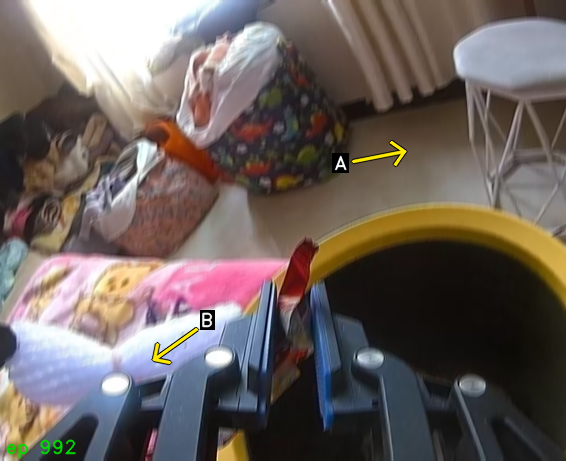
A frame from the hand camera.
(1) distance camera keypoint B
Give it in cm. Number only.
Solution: 14.6
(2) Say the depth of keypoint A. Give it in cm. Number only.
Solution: 111.4
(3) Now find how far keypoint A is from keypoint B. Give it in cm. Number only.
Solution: 114.0
